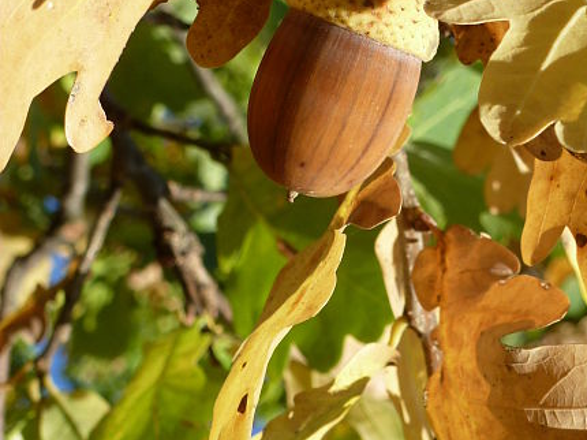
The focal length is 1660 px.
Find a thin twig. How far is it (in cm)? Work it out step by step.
Position in the image: (410, 254)
Opposite edges: (402, 150), (429, 372)
Apparent size = √((429 − 402)² + (372 − 150)²) = 224 px
True size ≈ 3.0 cm
Depth = focal length × true size ÷ apparent size = 1660 × 3.0 ÷ 224 = 22.2 cm
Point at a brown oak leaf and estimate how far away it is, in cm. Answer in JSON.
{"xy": [526, 396], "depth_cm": 20.2}
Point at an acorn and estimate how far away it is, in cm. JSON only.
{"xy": [337, 74], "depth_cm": 19.3}
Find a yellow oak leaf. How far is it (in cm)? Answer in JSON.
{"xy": [584, 58], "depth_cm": 17.6}
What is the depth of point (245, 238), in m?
0.290
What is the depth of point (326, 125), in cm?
19.2
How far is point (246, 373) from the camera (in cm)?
19.3
